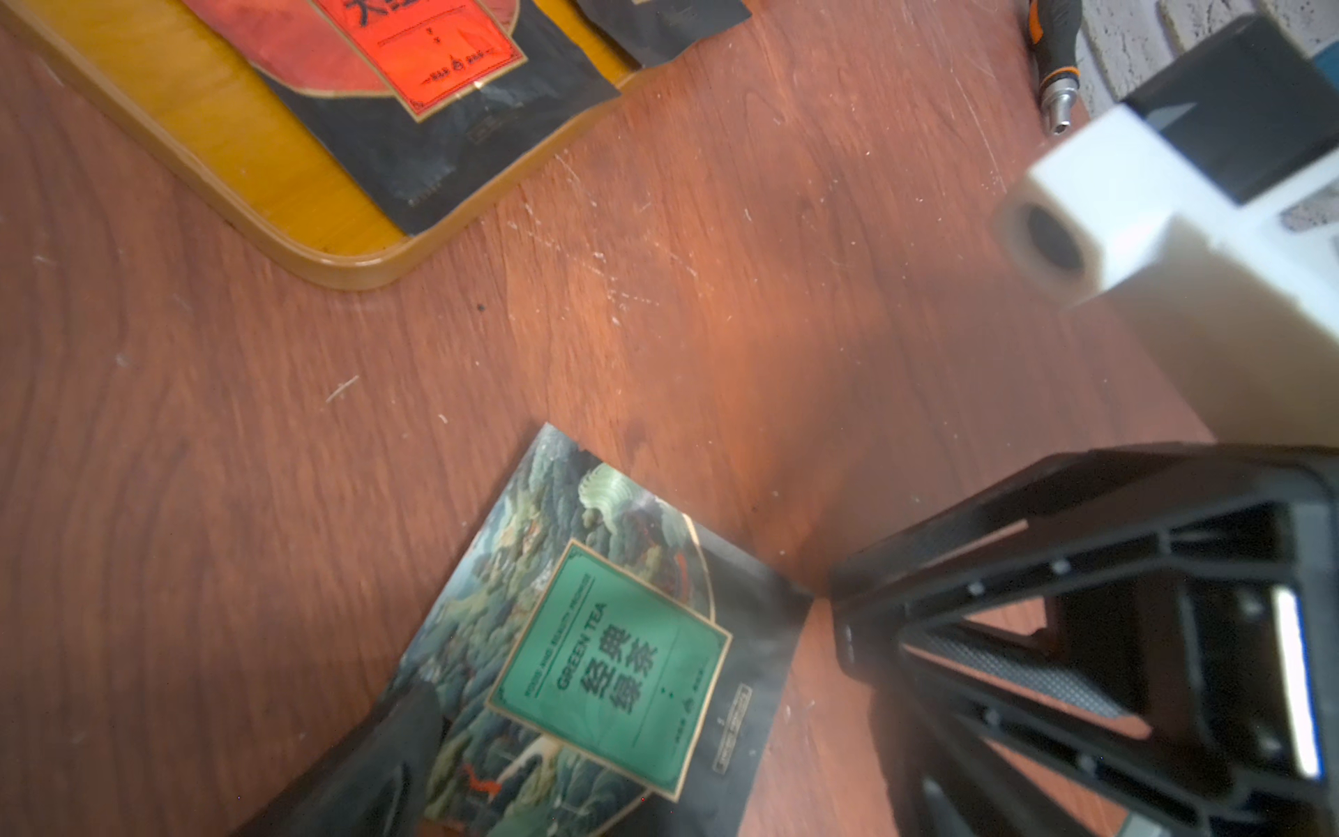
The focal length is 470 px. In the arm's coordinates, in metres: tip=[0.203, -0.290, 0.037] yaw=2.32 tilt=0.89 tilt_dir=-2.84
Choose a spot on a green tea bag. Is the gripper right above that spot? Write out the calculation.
Green tea bag: at (609, 651)
Spot straight below the gripper: (609, 675)
Offset right in the picture ≈ 0.000 m
Offset up in the picture ≈ 0.006 m
Picture right, in the arm's axes = (cos(yaw), sin(yaw)) = (cos(2.32), sin(2.32)) = (-0.681, 0.732)
Picture up, in the arm's axes = (-sin(yaw), cos(yaw)) = (-0.732, -0.681)
Move = offset right × picture right + offset up × picture up = 0.000 × (-0.681, 0.732) + 0.006 × (-0.732, -0.681) = (-0.004, -0.004) m
Goal = tip + move = (0.203, -0.290) + (-0.004, -0.004) = (0.199, -0.294) m
Distance to move = √((-0.004)² + (-0.004)²) = 0.006 m
Lined up (within 0.02 m)? 0.006 < 0.02, so yes
